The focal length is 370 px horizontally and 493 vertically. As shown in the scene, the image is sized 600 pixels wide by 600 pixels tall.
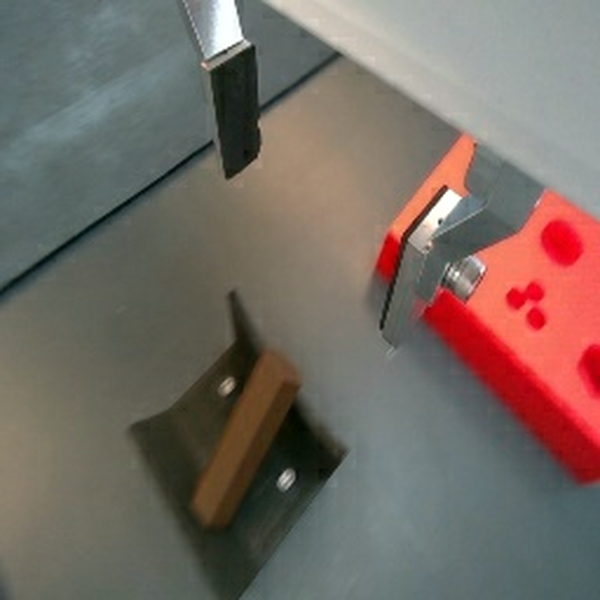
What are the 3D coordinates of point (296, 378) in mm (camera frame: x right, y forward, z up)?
(2, 247, -40)

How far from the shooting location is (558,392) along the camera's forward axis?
11.28 inches

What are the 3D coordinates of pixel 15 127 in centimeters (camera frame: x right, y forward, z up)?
(-24.9, 32.4, 11.6)

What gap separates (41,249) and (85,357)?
3.75 inches

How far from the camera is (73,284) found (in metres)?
0.345

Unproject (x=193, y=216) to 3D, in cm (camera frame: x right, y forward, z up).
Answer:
(-10.4, 38.2, 6.5)

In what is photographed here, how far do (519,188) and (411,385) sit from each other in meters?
0.267

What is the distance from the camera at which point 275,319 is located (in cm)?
34.7

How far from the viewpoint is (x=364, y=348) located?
344 millimetres

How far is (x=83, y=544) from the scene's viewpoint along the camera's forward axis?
0.272 metres

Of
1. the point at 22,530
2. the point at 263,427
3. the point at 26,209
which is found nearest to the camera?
the point at 263,427

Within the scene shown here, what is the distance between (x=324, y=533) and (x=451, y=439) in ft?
0.416

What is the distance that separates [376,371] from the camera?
0.336m

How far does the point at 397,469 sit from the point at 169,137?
0.334 metres

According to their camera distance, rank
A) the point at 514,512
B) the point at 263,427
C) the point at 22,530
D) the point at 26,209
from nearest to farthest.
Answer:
the point at 263,427, the point at 22,530, the point at 514,512, the point at 26,209

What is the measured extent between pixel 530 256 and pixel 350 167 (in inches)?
7.68

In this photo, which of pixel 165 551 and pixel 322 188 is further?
pixel 322 188

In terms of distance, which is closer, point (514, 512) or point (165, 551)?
point (165, 551)

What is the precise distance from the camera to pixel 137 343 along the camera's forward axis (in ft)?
1.082

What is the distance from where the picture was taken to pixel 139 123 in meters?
0.373

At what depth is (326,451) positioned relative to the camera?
25.4cm

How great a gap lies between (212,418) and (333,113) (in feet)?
1.015

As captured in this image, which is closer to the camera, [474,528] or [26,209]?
[474,528]
